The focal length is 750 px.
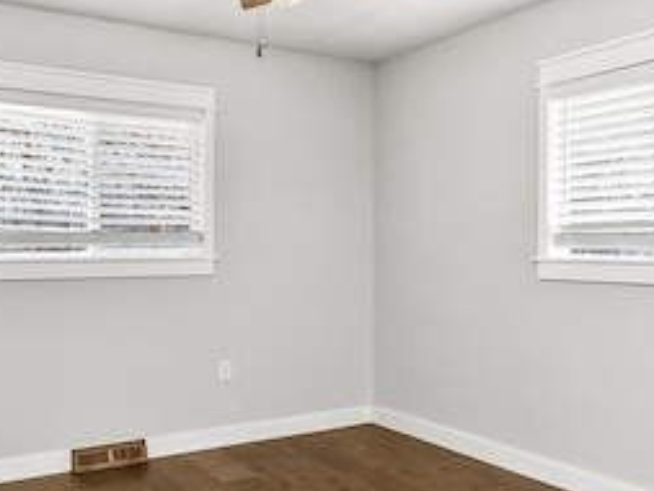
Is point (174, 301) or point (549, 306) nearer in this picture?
point (549, 306)

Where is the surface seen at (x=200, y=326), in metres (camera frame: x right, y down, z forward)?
(-0.74, 0.50, 4.60)

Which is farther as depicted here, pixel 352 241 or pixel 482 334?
pixel 352 241

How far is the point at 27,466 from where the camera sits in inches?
161

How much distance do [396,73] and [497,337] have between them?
1.94 meters

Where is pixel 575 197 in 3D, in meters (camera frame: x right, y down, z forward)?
(1.25, -0.24, 3.68)

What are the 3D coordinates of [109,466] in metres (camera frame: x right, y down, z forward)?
(-1.17, 1.22, 4.20)

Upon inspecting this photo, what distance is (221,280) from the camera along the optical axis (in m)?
4.69

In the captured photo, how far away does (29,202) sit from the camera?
13.6 feet

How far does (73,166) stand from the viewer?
14.0ft

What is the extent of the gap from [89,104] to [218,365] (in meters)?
1.67

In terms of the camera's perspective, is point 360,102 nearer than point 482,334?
No

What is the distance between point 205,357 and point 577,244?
2.30 metres

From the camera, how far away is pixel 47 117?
4.23 m

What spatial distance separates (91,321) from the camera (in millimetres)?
4301

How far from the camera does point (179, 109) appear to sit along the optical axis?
457cm

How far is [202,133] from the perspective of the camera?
4643mm

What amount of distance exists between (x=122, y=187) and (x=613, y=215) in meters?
2.68

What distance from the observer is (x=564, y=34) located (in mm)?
3732

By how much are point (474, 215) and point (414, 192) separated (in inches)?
23.1

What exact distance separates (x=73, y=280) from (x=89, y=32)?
137cm
